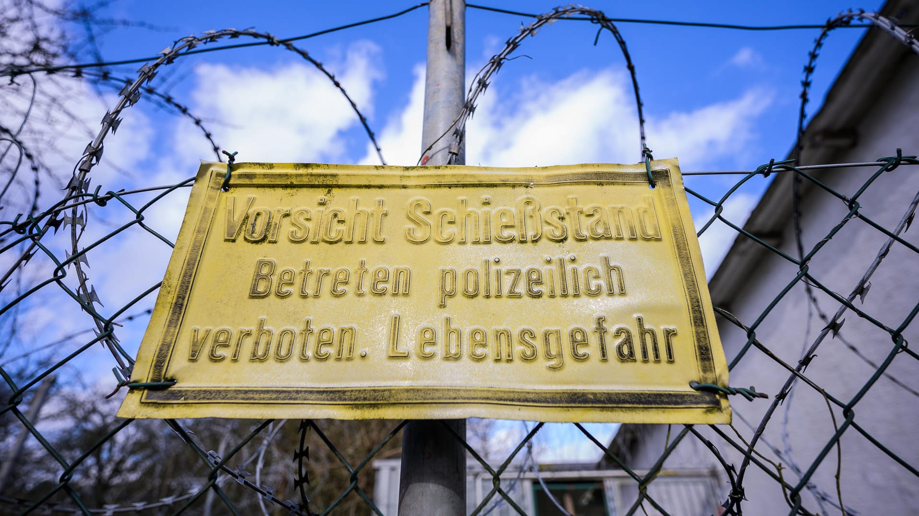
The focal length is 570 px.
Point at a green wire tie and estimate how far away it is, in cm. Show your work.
Location: (730, 390)
Edge pixels: (689, 385), (768, 396)
Size in the image = sqrt((768 - 689)^2 + (396 - 385)^2) = 80 px
Actual size: about 5.3 cm
Distance from the camera = focal length * actual size / size in the image = 570 * 5.3 / 80 = 37.8 cm
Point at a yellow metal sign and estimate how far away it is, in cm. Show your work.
Location: (435, 298)
Edge pixels: (160, 298), (707, 298)
Size in the image = 707 - 160 = 547 px
Actual size: about 40.3 cm
Distance from the camera = focal length * actual size / size in the image = 570 * 40.3 / 547 = 42.0 cm
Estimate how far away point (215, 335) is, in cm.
41.3
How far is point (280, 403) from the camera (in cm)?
38.1
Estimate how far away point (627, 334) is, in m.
0.405
